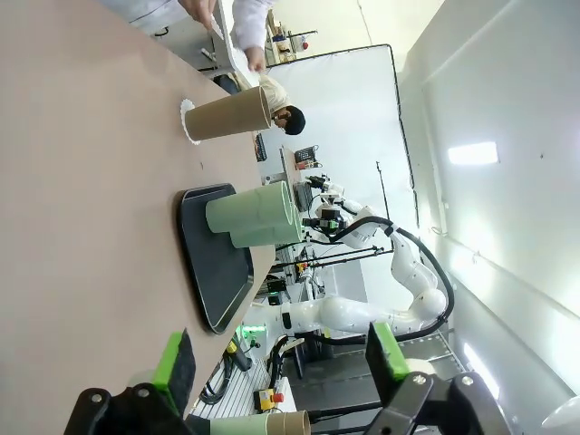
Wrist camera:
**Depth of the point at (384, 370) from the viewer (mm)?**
112

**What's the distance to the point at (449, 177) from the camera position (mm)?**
3632

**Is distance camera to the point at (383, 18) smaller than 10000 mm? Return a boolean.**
true

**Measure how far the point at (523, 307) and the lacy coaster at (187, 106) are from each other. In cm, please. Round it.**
294

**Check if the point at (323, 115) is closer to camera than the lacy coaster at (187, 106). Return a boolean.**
false

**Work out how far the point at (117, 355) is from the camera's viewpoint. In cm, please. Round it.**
30

